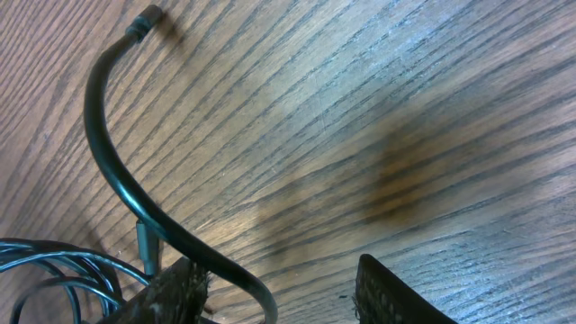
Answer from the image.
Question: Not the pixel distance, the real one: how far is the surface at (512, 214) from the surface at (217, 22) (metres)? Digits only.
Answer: 0.138

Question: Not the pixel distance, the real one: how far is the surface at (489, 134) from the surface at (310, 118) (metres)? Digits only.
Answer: 0.064

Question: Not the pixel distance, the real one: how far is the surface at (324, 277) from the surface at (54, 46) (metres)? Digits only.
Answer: 0.196

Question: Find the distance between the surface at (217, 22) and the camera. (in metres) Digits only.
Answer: 0.129

